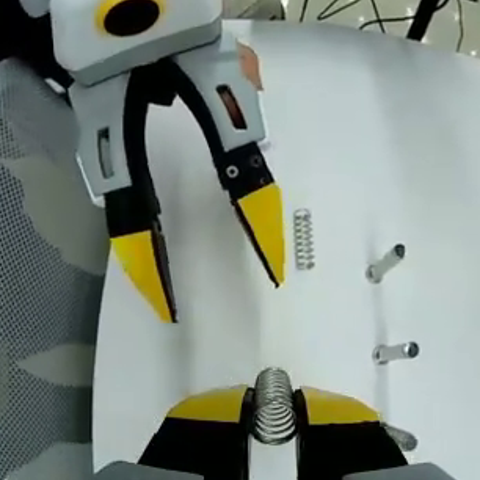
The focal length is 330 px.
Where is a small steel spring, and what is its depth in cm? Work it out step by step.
Pixel: (301, 218)
Edge pixels: (304, 209), (304, 270)
Apparent size = 270 - 209 = 61 px
True size ~ 5.6 cm
Distance = focal length * true size / apparent size = 330 * 5.6 / 61 = 30.3 cm
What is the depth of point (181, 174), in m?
0.31
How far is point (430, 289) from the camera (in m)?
0.28
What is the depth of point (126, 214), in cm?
14.6
